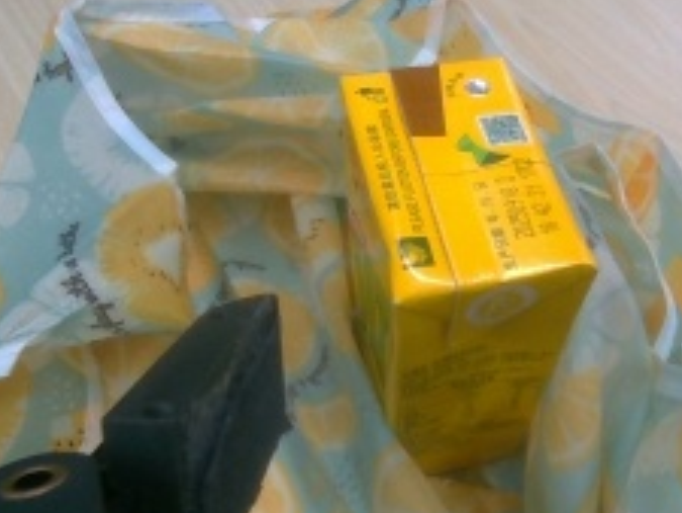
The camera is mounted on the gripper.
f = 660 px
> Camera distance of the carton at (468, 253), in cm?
Roughly 12.5 cm.
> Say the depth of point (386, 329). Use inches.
The camera is 5.3 in from point (386, 329).
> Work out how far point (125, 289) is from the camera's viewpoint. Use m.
0.197 m, roughly.
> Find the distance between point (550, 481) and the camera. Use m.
The camera is 0.139 m from point (550, 481).
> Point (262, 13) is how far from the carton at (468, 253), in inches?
About 10.3 in apart.
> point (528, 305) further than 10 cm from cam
Yes
